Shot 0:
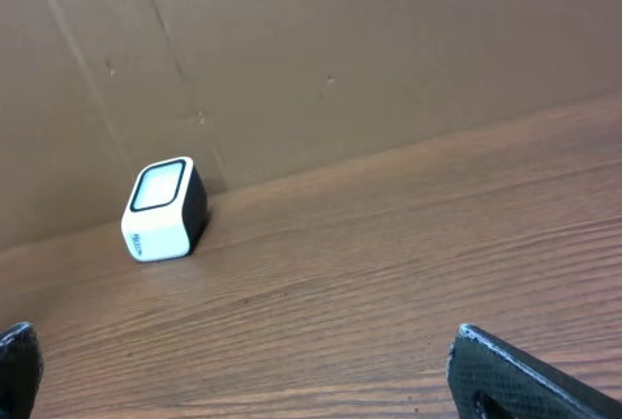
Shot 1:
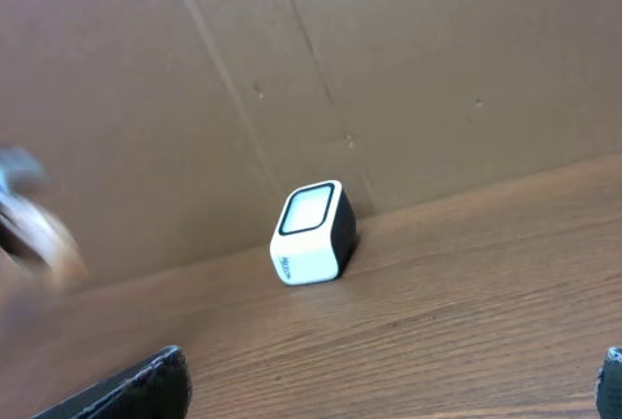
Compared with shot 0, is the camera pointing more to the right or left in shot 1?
Left
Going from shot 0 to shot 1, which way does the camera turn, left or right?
Left
